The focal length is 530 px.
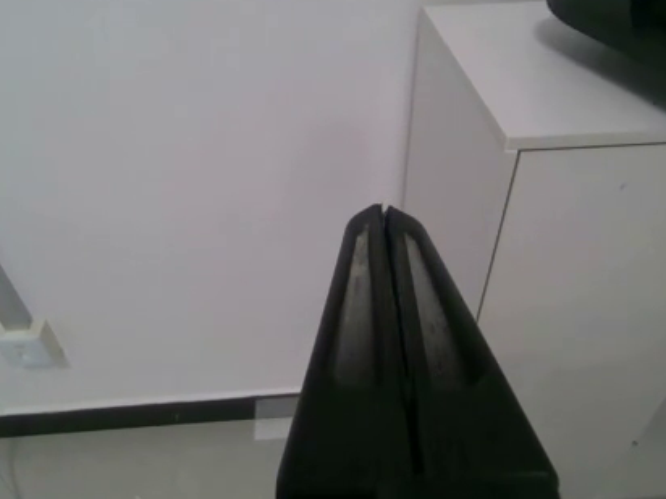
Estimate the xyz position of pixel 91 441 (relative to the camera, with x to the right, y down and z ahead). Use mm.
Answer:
(-461, 367, 1019)

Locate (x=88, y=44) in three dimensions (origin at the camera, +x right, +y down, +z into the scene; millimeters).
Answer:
(-259, -218, 562)

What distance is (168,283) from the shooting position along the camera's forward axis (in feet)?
2.618

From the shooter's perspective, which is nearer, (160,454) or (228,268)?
(228,268)

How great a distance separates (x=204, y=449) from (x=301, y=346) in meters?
0.300

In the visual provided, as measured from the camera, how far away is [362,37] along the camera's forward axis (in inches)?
22.89

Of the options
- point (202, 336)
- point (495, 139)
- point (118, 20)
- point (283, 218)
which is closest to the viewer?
point (495, 139)

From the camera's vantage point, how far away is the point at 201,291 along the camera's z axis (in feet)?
2.670

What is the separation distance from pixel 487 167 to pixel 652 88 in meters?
0.140

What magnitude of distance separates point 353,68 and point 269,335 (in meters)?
0.476

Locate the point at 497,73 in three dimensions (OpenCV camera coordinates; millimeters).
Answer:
(128, -138, 412)

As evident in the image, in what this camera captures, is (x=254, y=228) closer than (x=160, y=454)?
Yes

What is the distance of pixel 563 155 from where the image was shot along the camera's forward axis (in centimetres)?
34.7

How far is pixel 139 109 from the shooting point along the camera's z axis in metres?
0.614

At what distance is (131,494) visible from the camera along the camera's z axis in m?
0.955

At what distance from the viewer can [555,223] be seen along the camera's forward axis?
15.17 inches

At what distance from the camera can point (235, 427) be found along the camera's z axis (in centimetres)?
103.3

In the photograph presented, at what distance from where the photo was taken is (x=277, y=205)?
71.7 centimetres

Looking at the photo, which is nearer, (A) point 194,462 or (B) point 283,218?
(B) point 283,218

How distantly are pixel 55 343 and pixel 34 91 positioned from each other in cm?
44.3

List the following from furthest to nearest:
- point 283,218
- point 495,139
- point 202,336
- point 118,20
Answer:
point 202,336 > point 283,218 > point 118,20 > point 495,139

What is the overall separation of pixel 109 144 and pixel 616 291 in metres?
0.571

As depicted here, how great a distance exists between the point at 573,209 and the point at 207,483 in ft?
2.761
